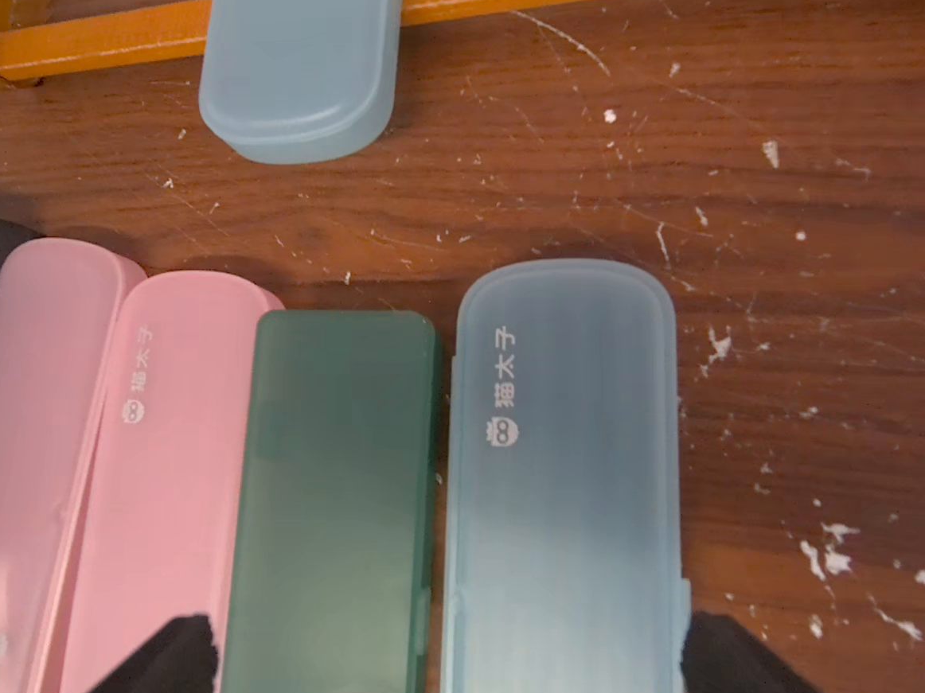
how far ahead along the gripper direction is the dark green case at (x=336, y=509)
0.083 meters
How far apart sideways are the gripper tips and the end teal case at (x=564, y=582), and in what direction?
0.044 meters to the right
how far left or right do the fingers have to go to be in line with the dark green case at (x=336, y=509)
0.032 meters to the left
After going 0.09 meters forward, am I still short of the end teal case at (x=564, y=582)?
no
